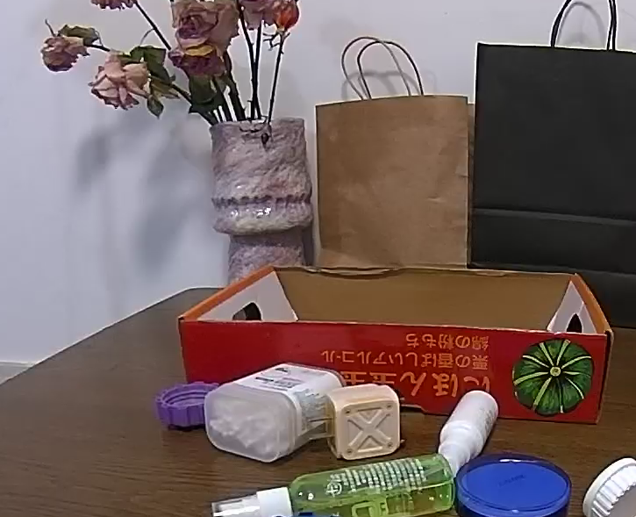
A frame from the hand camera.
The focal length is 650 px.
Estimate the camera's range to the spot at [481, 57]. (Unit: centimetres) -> 73.6
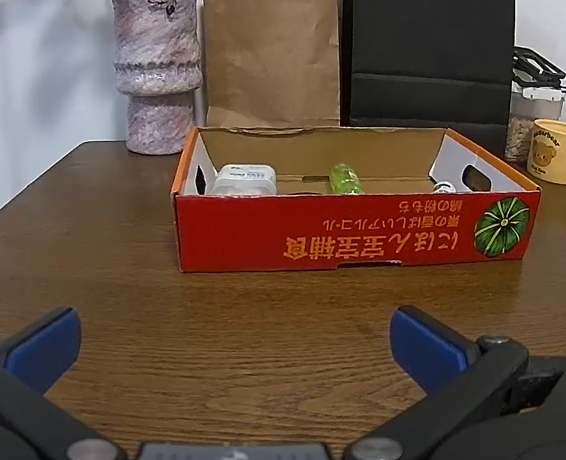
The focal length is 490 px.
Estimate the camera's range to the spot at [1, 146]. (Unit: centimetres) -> 81.5
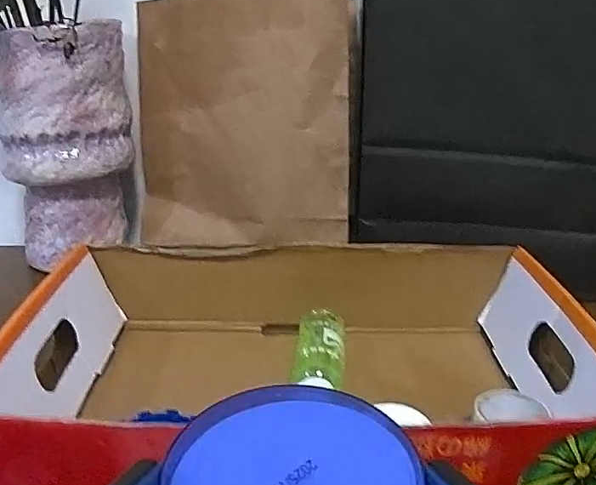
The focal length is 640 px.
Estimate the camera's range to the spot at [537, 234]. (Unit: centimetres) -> 54.4
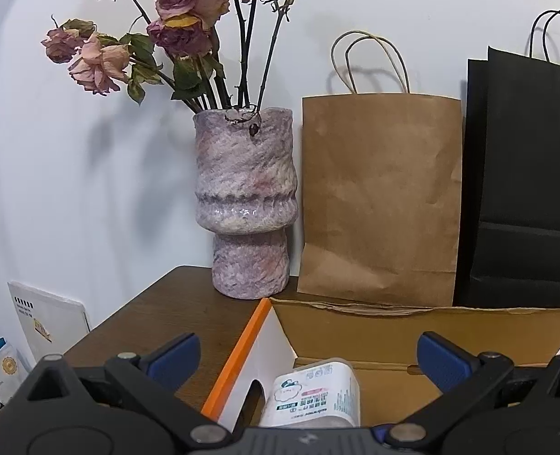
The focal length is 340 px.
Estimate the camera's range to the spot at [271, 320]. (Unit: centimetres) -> 28.4
